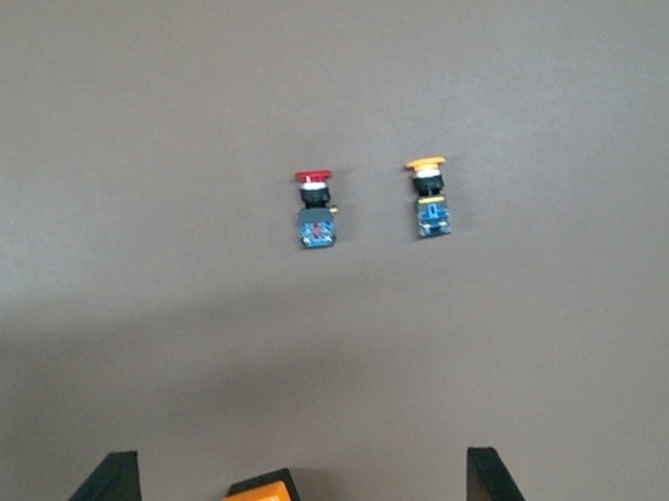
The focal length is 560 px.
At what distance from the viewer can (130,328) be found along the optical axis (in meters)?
0.62

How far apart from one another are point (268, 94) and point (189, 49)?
9.8 centimetres

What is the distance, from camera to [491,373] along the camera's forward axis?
587mm

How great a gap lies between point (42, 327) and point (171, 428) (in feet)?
0.62

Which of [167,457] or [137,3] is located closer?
[137,3]

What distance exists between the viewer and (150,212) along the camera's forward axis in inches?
24.06

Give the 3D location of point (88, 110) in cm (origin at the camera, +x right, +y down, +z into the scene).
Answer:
(-26.8, -15.3, 60.8)

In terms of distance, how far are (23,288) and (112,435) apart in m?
0.20

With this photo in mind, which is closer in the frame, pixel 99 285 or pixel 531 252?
pixel 531 252

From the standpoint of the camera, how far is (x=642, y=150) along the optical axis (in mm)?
553

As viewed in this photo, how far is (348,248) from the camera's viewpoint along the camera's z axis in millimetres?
592

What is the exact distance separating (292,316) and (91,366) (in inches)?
9.50

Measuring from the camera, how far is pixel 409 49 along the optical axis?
56.8 centimetres

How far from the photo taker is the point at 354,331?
0.60 meters

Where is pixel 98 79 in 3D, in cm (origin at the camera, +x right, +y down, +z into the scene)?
(-25.5, -18.5, 60.4)

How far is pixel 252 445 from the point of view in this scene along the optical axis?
62.1 centimetres

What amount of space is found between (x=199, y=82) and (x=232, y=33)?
0.06m

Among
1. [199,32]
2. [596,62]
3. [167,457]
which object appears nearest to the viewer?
[596,62]

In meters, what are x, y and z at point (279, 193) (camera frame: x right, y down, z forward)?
(-0.058, -0.060, 0.595)

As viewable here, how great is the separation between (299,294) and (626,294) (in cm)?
34.0

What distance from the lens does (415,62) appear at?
0.57 meters

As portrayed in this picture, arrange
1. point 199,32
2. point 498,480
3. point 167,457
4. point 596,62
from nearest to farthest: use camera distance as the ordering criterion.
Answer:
point 498,480 → point 596,62 → point 199,32 → point 167,457

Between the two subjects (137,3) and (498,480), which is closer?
(498,480)
